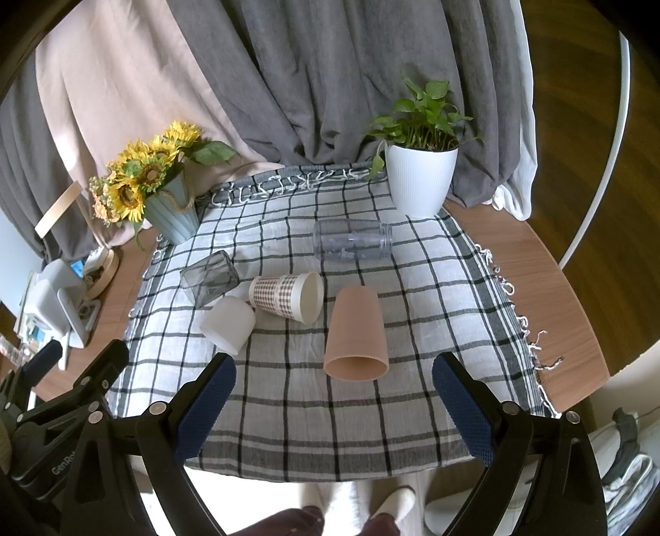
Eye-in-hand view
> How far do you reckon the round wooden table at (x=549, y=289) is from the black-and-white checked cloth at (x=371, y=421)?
Around 386 mm
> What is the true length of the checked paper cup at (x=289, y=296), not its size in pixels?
Around 106 mm
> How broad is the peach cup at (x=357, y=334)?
Around 65 mm
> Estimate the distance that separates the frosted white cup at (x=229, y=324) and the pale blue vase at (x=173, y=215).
Around 339 mm
